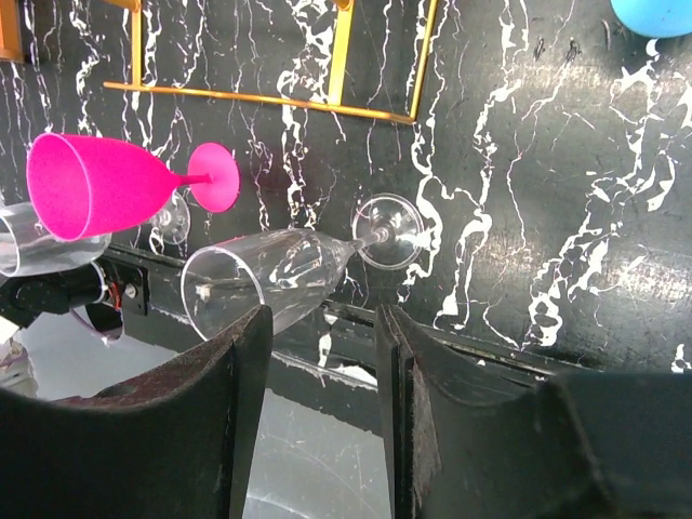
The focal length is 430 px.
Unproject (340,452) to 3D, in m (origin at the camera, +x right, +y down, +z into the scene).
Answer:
(-0.007, 0.210, 0.471)

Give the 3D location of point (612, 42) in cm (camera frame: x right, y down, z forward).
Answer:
(17.5, -14.5, 27.6)

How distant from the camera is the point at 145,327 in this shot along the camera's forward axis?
0.59 meters

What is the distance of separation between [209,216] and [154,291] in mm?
158

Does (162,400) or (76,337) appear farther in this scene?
(76,337)

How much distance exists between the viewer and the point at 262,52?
401mm

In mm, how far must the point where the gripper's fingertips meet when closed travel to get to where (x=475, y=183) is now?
232

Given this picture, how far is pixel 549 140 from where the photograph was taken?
30.6 cm

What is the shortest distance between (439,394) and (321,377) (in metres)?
0.40

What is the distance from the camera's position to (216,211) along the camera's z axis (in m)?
0.47

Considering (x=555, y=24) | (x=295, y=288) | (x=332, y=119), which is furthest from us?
(x=332, y=119)

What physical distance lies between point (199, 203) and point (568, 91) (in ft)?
1.24

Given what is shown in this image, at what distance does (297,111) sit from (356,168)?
0.08 m

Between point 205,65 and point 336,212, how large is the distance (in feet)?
0.69

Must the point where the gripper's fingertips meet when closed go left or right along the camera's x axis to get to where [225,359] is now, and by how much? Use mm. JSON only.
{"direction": "left", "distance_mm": 19}

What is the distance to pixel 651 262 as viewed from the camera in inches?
11.54

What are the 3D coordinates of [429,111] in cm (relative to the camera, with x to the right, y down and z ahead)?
(6.7, -12.2, 34.1)

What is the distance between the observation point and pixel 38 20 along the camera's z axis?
1.789 feet

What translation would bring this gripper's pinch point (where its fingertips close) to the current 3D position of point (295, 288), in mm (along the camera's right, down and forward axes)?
(-18, -4, 69)

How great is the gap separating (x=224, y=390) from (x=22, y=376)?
890 mm

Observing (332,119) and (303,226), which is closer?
(332,119)

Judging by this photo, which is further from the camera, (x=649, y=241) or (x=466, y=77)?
(x=466, y=77)

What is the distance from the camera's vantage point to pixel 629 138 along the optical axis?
28.3cm

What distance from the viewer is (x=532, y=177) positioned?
0.32 meters

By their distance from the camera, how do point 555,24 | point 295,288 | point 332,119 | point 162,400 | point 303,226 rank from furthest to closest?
point 303,226 → point 332,119 → point 555,24 → point 295,288 → point 162,400

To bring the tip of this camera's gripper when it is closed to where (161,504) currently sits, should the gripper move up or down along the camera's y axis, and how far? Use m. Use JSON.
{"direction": "down", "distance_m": 0.021}

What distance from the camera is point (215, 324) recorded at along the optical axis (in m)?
0.23
